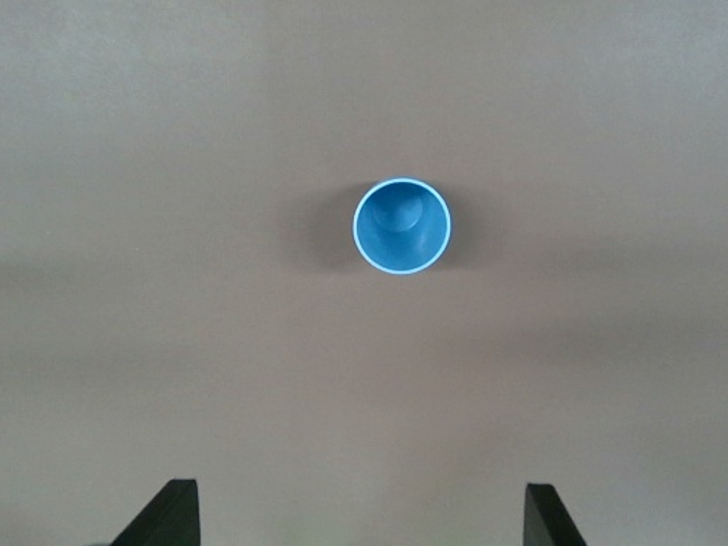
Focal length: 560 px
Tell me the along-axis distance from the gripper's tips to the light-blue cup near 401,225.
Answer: About 399 mm.
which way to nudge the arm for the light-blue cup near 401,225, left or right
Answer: Should be right.
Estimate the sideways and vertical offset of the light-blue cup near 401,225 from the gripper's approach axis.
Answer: The gripper should go 13 mm to the right and 81 mm up.
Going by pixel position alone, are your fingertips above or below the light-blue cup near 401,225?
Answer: The fingertips appear below the light-blue cup near 401,225 in the photo.
